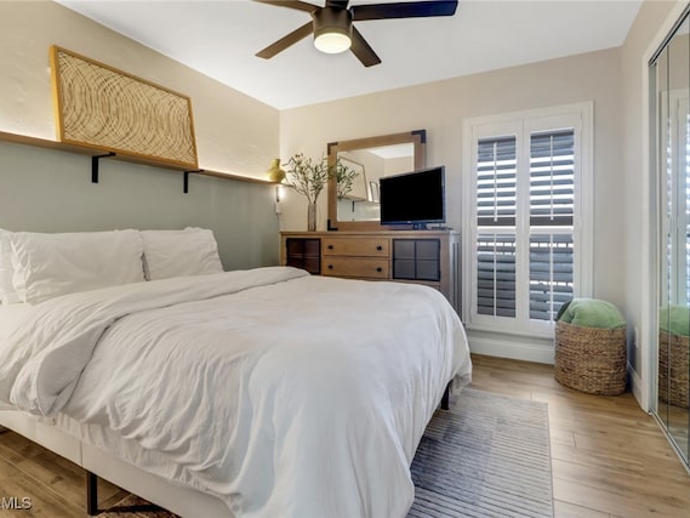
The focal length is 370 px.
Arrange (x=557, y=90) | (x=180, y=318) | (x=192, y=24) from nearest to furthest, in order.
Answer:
(x=180, y=318) < (x=192, y=24) < (x=557, y=90)

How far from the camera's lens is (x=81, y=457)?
56.5 inches

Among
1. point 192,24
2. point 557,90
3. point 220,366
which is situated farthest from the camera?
point 557,90

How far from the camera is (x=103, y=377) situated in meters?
1.29

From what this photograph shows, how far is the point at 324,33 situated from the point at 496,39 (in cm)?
163

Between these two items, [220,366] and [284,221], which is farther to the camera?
[284,221]

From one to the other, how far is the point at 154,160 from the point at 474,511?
2.91 m

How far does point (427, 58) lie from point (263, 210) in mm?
2246

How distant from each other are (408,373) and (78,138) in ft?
8.12

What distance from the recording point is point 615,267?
303cm

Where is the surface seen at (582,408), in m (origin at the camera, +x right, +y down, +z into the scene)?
(1.53, 0.96, 2.43)

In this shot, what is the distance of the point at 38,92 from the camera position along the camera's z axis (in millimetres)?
2251

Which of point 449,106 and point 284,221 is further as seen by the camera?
point 284,221

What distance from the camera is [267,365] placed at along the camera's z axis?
102 centimetres

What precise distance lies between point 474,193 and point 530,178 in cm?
47

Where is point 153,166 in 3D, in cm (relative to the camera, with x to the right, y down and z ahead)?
(-153, -74, 291)

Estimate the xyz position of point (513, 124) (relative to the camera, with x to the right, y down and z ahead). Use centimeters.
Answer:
(150, -120, 333)

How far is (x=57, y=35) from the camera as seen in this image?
2.35 metres

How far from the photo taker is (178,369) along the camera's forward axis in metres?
1.13

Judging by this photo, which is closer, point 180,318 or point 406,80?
point 180,318

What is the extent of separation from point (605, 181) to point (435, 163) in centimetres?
140

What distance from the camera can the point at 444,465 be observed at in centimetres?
177

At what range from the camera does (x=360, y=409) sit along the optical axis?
97cm
